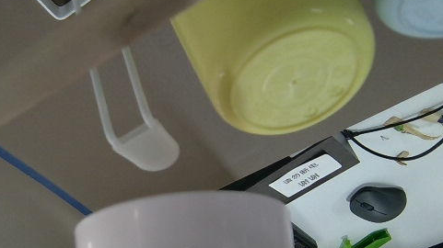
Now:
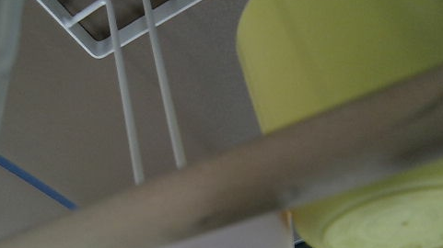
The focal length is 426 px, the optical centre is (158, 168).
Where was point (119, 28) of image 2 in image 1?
out of view
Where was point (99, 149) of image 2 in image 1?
[69, 118]
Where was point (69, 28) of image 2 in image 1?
out of view
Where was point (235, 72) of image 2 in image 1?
hidden
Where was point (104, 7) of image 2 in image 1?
out of view
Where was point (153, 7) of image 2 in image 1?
out of view
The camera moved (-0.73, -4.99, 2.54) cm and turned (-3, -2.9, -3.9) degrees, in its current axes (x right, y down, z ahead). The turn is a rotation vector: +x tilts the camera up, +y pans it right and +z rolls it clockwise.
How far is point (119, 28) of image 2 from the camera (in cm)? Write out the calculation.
In image 1: out of view, so can't triangulate
Estimated depth: about 24.4 cm
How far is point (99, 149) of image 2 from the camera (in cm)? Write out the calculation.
In image 1: (69, 118)
Lens distortion: small
Without the rotation = (69, 118) rotated by (3, 2.9, 3.9) degrees = (95, 91)
Shift in y = 91 - 149 = -58 px
Pixels from centre = 91 - 168 = -77 px
Depth = (focal length * move down - pixels from centre * move ahead) / shift = (426 * (-4.99) - (-77) * 2.54) / (-58) = (-2125.74 - (-195.58)) / (-58) = -1930.16 / (-58) = 33.3 cm
